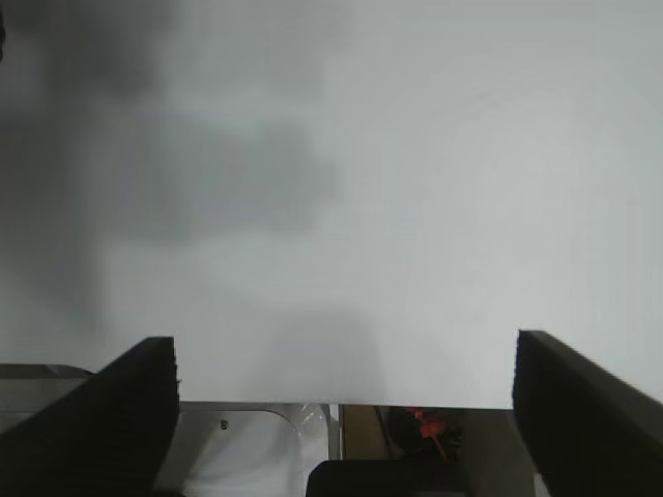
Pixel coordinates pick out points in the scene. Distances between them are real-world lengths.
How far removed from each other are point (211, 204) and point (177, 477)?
0.363 meters

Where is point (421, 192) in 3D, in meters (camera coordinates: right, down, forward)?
(0.048, -0.025, 0.295)

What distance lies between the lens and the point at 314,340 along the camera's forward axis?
0.313 m

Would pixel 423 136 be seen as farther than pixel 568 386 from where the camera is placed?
Yes

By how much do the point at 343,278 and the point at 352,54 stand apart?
12.2cm

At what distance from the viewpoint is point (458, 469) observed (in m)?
0.323

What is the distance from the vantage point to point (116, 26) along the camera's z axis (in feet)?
0.922

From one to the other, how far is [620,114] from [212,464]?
0.470 metres

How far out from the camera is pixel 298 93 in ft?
0.936

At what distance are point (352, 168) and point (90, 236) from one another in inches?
6.05

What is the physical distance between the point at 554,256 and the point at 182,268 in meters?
0.211

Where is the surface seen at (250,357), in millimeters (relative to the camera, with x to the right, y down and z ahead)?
(-50, 72, 316)

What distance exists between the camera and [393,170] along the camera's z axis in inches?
11.52

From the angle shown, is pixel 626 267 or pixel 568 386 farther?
pixel 626 267

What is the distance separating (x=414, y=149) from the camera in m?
0.290

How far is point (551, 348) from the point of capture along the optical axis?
0.350 feet

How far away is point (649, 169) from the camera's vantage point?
28.9cm

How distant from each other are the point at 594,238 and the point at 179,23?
25.2cm

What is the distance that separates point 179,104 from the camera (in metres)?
0.288

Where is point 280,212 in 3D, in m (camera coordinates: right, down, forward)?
(-0.031, -0.014, 0.299)

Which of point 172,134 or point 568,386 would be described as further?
point 172,134
